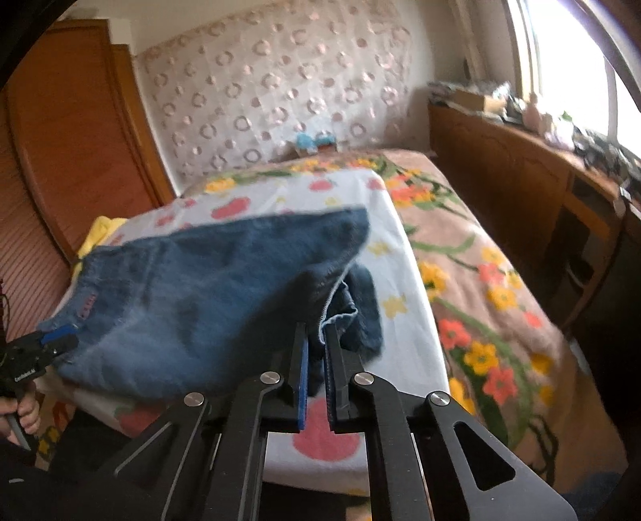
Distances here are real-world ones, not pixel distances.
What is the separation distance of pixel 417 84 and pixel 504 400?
2173 millimetres

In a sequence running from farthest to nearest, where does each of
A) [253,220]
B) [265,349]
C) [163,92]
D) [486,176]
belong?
1. [163,92]
2. [486,176]
3. [253,220]
4. [265,349]

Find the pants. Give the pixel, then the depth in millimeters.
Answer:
(224, 289), 217 millimeters

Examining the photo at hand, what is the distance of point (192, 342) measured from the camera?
178 millimetres

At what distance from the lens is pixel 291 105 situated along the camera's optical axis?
1.704 metres

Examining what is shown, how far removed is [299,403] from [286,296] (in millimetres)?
127

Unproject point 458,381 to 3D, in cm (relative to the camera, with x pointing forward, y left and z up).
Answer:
(35.4, -26.1, -21.1)

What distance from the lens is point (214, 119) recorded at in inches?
68.15

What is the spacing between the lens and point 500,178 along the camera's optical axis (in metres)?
1.020

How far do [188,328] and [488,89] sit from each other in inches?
76.56

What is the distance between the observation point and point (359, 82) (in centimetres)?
153.6

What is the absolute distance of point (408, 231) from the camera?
704 millimetres

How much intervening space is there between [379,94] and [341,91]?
0.312m

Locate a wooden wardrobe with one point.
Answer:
(60, 160)

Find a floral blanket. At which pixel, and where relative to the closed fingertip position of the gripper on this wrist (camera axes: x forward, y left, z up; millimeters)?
(481,289), offset (355, -395, -20)

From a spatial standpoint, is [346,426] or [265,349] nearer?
[346,426]

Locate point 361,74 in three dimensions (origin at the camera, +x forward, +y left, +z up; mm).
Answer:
(1485, -379, 1502)

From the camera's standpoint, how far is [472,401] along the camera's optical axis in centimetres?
31.6

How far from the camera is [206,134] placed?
1819 millimetres

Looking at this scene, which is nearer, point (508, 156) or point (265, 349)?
point (265, 349)
